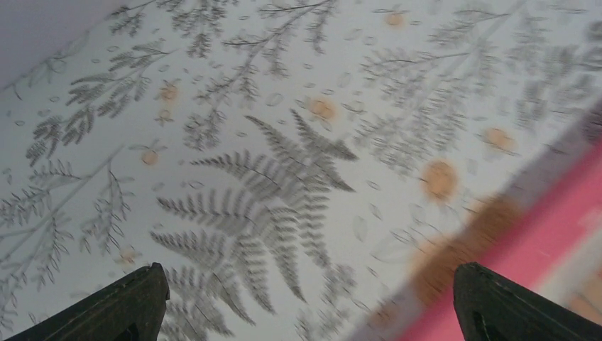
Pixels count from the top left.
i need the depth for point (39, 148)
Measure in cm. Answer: 18.5 cm.
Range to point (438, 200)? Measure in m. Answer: 0.179 m.
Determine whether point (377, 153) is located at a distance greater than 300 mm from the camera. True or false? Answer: False.
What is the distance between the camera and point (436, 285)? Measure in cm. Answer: 17.1 cm.
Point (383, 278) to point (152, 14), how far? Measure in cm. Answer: 21.9 cm.
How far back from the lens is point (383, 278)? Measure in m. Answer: 0.171 m.
